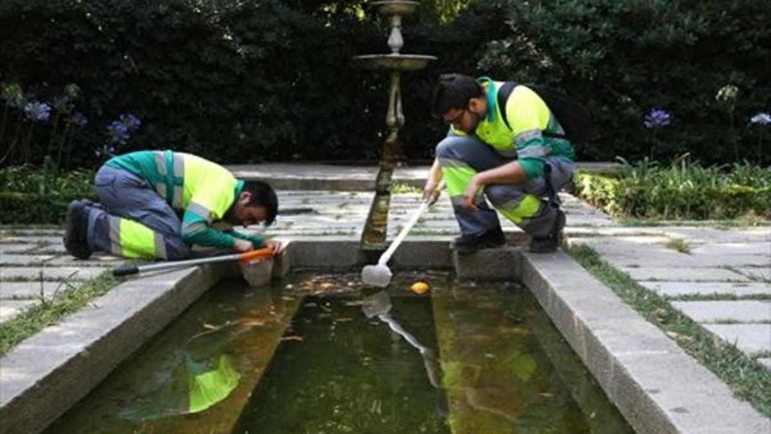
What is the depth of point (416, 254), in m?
4.594
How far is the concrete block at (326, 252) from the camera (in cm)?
463.7
